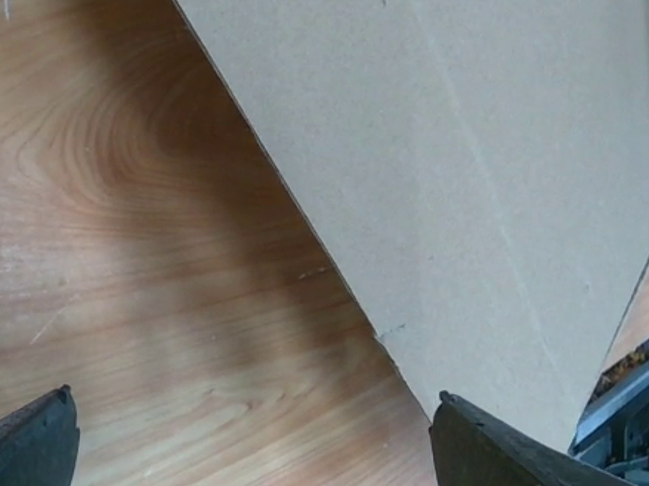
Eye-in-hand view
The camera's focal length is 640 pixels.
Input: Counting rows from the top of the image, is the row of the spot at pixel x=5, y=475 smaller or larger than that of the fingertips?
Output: Larger
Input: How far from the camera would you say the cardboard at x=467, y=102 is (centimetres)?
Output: 17.6 centimeters
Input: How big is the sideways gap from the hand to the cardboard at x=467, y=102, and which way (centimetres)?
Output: Right: 5.9 centimeters
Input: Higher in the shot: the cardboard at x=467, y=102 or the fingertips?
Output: The cardboard at x=467, y=102
